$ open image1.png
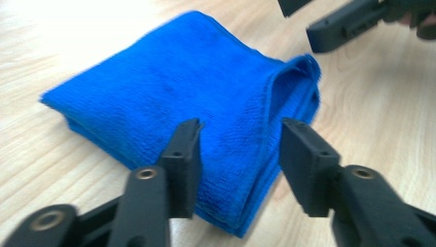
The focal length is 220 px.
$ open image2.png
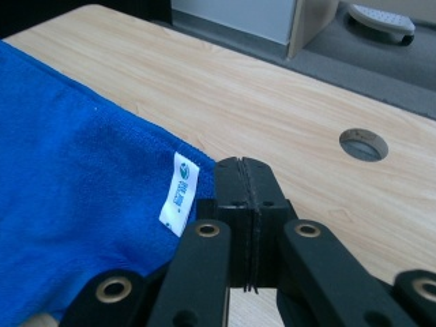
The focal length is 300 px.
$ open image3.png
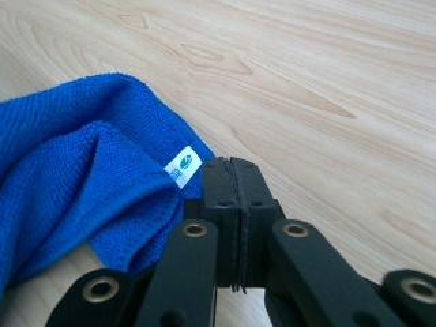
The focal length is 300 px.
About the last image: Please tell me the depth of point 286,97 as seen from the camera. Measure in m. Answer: about 0.196 m
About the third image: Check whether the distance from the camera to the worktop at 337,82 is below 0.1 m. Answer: nope
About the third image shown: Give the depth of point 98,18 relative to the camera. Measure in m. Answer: about 0.245 m
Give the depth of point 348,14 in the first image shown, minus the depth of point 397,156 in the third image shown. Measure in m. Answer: -0.030 m
